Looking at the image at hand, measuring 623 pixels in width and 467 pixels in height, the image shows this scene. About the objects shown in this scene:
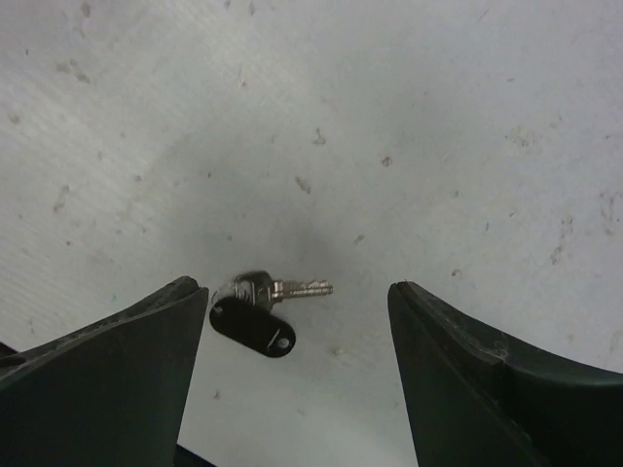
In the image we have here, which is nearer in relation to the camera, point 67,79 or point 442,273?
point 67,79

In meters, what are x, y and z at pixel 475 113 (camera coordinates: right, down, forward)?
(0.085, -0.063, 0.220)

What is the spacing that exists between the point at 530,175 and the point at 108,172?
219 mm

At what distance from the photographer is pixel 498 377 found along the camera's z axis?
66 mm

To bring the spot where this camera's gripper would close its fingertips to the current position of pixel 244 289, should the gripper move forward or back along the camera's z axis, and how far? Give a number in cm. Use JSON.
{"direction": "forward", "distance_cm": 6.9}

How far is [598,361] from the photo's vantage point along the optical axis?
0.279m

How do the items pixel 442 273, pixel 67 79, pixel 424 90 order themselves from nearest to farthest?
pixel 67 79 → pixel 424 90 → pixel 442 273

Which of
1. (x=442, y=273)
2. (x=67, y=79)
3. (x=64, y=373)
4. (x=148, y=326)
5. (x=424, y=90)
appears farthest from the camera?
(x=442, y=273)

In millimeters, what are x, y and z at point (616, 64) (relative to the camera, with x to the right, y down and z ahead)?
(165, -91, 229)

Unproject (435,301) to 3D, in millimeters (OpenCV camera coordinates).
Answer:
(33, 18, 114)

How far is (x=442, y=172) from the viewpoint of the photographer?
0.225 m

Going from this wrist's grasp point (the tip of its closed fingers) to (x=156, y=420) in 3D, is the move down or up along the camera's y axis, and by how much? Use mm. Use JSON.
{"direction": "down", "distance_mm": 27}

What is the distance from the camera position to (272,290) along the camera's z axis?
221 millimetres

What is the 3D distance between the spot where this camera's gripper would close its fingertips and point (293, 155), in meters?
0.081

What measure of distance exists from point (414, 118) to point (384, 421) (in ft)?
0.587

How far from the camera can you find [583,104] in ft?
0.758

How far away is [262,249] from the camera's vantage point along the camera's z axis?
0.710 ft

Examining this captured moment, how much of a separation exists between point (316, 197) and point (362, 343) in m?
0.089

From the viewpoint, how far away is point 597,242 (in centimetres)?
25.6

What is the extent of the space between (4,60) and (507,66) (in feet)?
0.773

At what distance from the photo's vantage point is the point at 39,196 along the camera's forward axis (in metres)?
0.190

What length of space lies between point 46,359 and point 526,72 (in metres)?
0.241

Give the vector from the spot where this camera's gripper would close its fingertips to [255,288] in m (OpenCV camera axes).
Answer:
(-0.023, 0.011, 0.070)

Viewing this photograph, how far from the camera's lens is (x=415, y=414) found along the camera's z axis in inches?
4.50

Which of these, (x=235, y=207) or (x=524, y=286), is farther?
(x=524, y=286)

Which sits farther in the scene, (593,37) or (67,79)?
(593,37)

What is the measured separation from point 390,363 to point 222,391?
0.321ft
